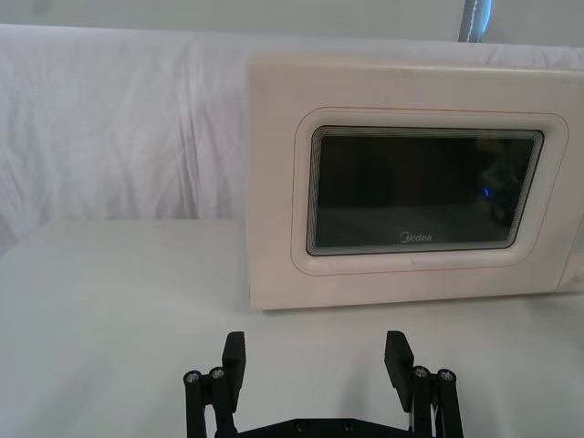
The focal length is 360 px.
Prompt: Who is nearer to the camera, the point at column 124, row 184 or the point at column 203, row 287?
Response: the point at column 203, row 287

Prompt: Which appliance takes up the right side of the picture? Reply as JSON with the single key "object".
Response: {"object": "microwave"}

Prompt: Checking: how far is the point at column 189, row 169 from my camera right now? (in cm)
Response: 67.4 cm

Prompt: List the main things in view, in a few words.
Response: Microwave, white tabletop, white cloth, black gripper

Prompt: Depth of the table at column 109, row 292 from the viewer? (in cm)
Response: 42.7 cm

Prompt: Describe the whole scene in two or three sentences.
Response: A pale microwave with a dark window in its door stands on a plain white surface. White fabric hangs behind it, and the two black fingers of a gripper reach in from the bottom of the view.

